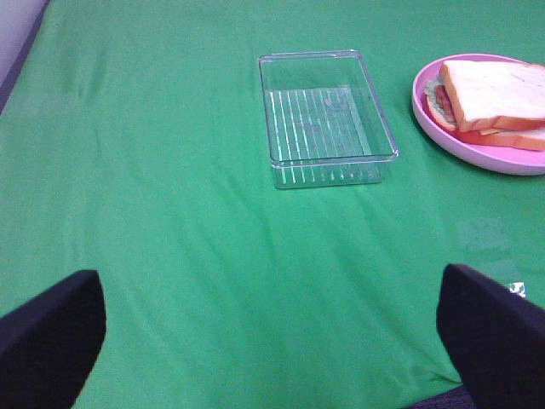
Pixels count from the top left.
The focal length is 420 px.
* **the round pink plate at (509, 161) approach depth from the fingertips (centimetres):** 32.6
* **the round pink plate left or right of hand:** right
